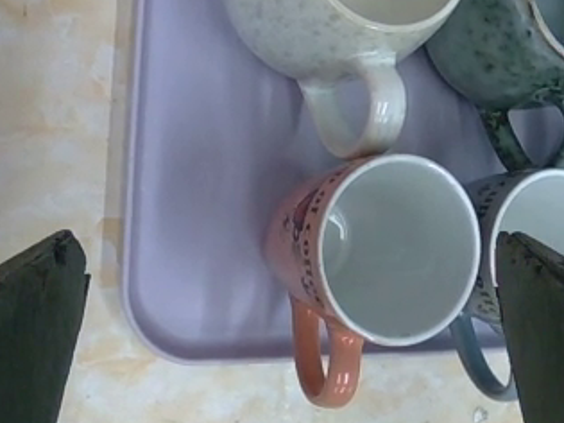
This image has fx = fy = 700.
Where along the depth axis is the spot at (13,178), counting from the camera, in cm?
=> 29.1 cm
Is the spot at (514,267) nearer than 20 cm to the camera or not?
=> yes
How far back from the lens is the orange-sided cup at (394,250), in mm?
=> 302 mm
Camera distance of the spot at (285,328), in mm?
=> 333 mm
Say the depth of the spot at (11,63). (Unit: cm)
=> 29.0 cm
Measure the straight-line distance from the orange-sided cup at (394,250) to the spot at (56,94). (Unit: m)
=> 0.160 m
